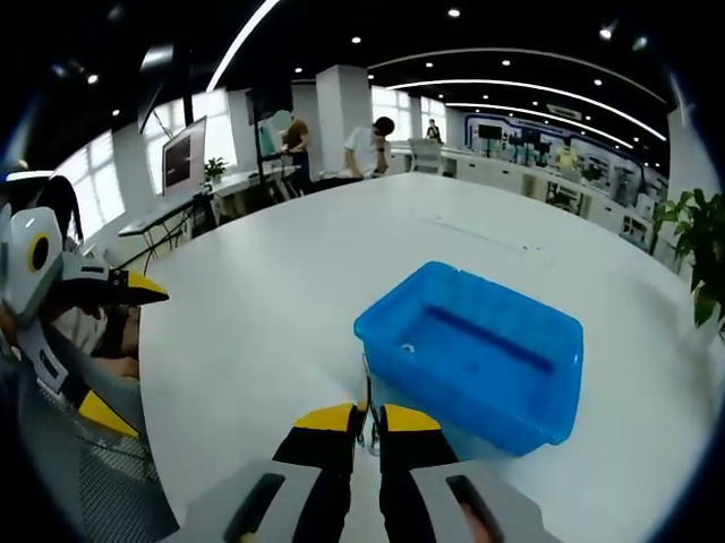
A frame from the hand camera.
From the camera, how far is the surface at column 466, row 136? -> 4.743 metres or so.
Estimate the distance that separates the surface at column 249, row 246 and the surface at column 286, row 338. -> approx 0.285 metres
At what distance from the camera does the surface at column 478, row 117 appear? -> It's 4.149 metres away.
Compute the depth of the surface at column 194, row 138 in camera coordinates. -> Somewhere near 0.475 metres.
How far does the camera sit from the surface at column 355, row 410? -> I'd say 0.094 metres.
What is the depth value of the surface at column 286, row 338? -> Approximately 0.230 metres.
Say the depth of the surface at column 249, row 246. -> It's roughly 0.432 metres from the lens.
